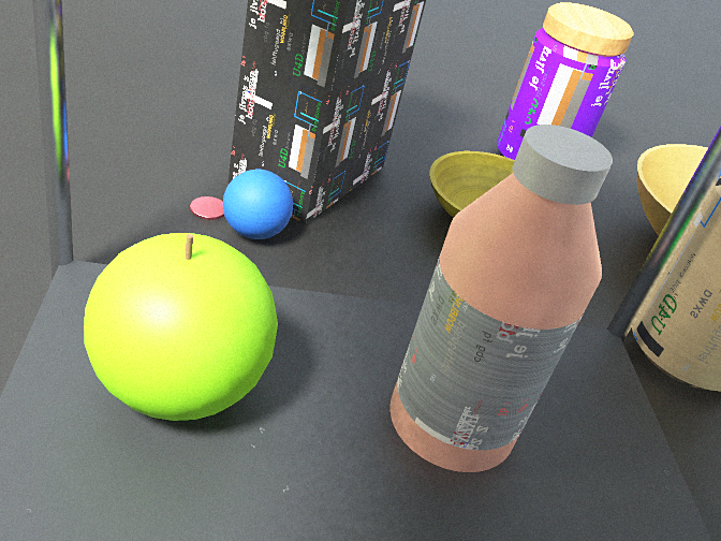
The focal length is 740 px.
Is distance camera to the jar @ (567,73) smaller than 100 cm? Return a boolean.
true
Distance of the jar @ (567,73) relative to the ball @ (258,204)?
Somewhere around 24 cm.
Give me the range from the camera to the coin @ (207,207).
44 cm, roughly.
How far from the camera would you say pixel (76,253) is?
Somewhere near 39 cm.
Check whether the distance from the camera to the ball @ (258,204) exceeds 20 cm. Return a boolean.
true
From where this photo was taken, how far away is pixel (447,281)?
It's about 27 cm away.
Camera-to-bottle @ (502,304) range?
26 cm.
